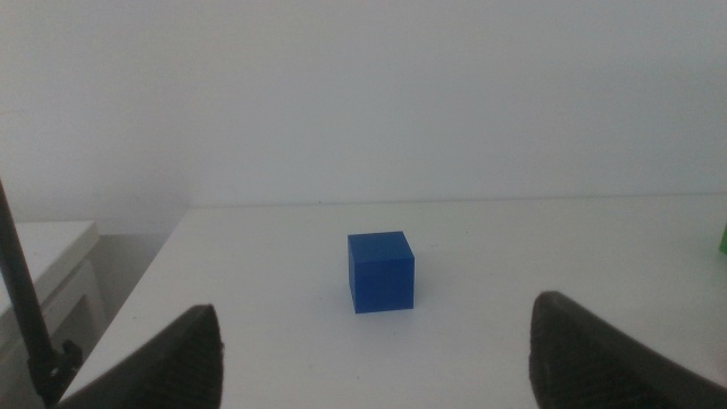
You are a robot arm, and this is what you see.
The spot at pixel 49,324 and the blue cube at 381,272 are 36.8 cm apart.
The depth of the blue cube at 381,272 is 44.0 cm.
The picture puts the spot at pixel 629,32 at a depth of 58.4 cm.
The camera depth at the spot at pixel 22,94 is 60.1 cm.
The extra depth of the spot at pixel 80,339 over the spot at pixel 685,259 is 9.4 cm.
